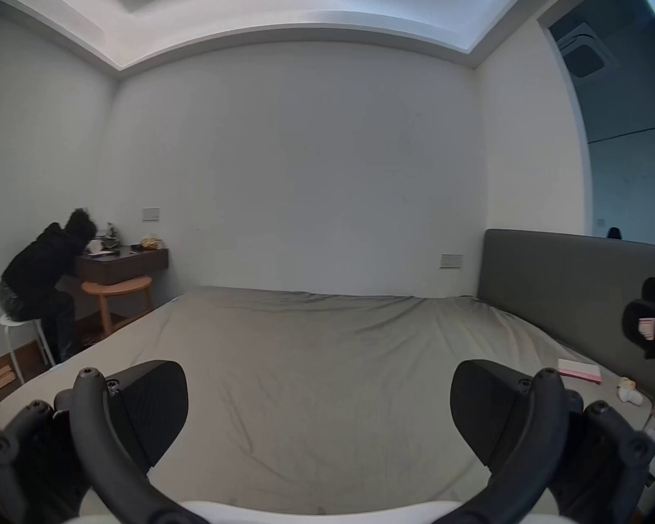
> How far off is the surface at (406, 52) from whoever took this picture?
123 centimetres
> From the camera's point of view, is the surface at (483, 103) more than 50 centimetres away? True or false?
true
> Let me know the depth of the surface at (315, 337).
92 centimetres
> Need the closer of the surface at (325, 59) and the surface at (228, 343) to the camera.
the surface at (228, 343)
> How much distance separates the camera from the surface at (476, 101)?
130 centimetres
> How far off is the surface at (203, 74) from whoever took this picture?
122 centimetres
